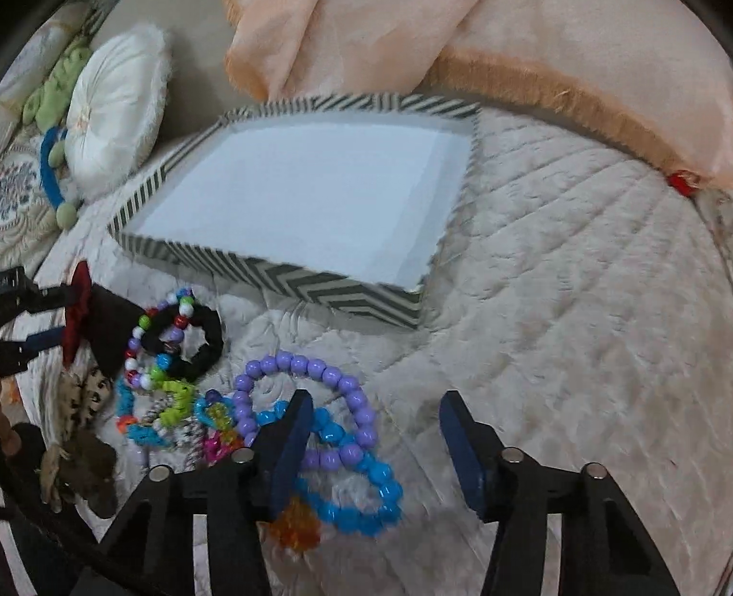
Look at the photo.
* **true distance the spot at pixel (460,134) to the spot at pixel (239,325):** 26 cm.
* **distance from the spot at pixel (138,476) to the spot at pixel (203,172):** 32 cm.
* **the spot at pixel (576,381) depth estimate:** 12 cm.
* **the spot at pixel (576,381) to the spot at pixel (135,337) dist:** 27 cm.
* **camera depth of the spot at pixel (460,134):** 25 cm.
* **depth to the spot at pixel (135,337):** 16 cm.
